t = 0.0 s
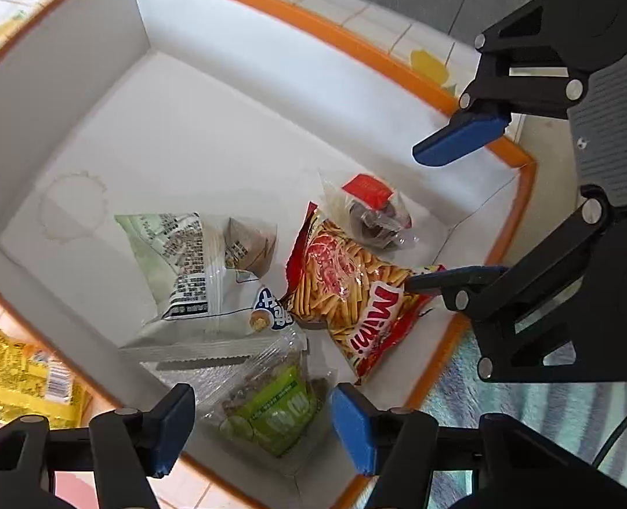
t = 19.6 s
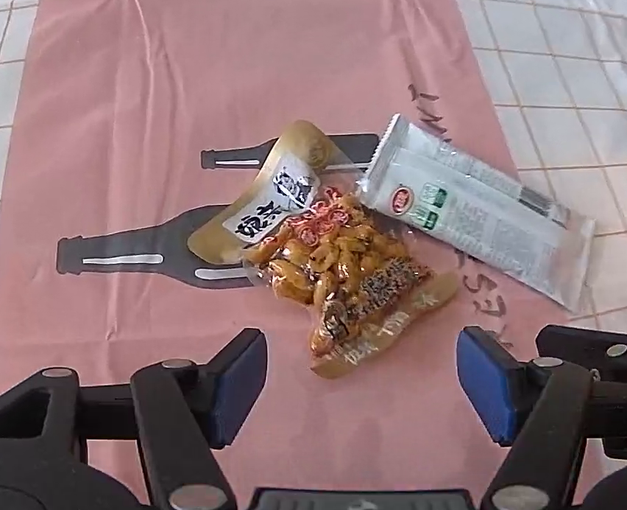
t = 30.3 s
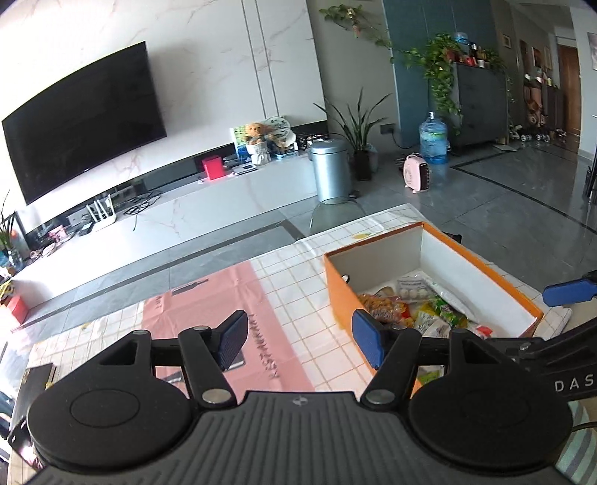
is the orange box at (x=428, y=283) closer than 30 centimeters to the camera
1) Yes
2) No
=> 2
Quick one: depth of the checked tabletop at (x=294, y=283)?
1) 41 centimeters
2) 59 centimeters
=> 2
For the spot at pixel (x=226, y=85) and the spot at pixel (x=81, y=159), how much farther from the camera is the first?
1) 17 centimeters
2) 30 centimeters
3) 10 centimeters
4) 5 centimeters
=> 2
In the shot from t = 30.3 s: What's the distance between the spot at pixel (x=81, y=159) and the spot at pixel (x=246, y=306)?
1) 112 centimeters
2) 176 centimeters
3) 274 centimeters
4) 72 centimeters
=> 2
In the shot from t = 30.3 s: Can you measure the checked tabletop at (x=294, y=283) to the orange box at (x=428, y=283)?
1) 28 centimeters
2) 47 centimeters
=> 1
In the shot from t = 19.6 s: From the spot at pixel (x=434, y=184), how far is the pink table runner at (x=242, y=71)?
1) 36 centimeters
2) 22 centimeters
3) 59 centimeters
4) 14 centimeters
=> 4
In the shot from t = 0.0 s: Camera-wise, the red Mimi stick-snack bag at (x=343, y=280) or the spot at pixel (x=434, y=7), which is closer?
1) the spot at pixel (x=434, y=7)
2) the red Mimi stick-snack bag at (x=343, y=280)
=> 2
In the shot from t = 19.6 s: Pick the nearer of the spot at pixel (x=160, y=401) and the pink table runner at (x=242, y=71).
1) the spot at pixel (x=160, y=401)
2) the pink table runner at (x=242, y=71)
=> 1
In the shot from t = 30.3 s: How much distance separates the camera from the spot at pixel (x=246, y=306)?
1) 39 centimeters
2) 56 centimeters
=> 2
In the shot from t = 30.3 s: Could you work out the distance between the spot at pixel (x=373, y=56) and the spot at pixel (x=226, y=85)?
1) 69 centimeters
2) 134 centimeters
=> 2
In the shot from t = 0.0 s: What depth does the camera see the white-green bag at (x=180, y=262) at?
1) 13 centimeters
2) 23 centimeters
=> 2
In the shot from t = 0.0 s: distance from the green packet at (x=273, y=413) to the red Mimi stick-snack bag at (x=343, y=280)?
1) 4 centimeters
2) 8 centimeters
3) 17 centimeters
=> 2
